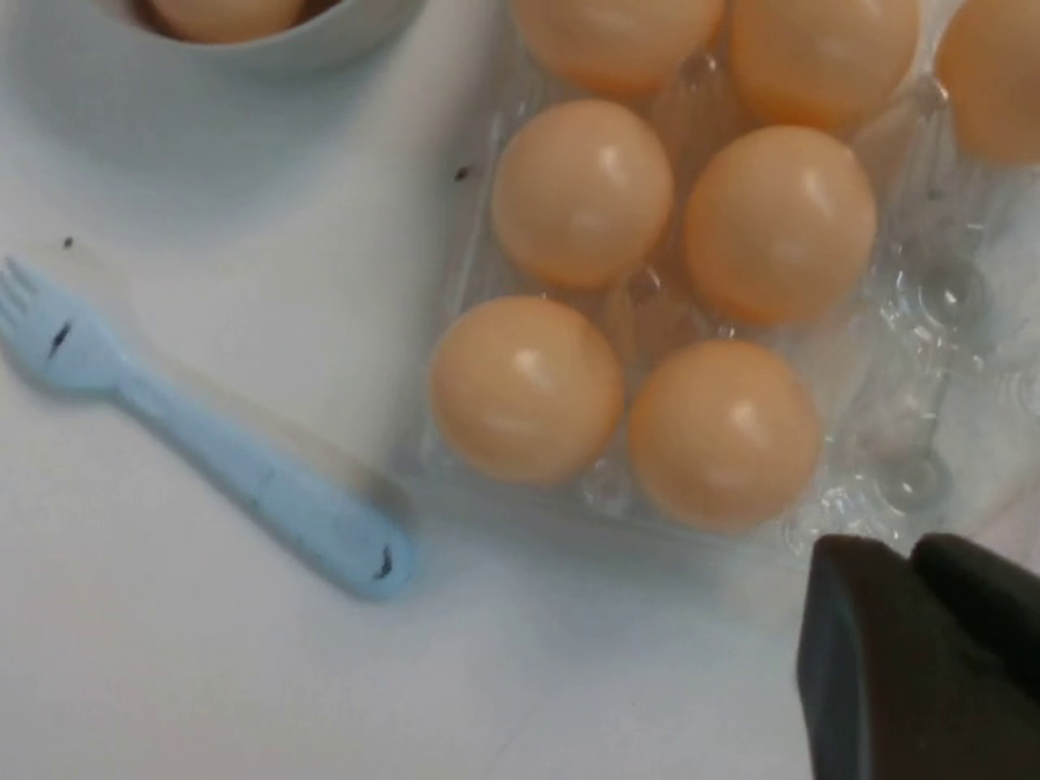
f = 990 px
Straight-line distance, the corner egg seen at column 723, row 433 to the blue fork seen at column 246, row 463: 0.16 m.
The estimated width of the corner egg is 0.04 m.
Measured from the camera, the blue fork is 0.31 m away.
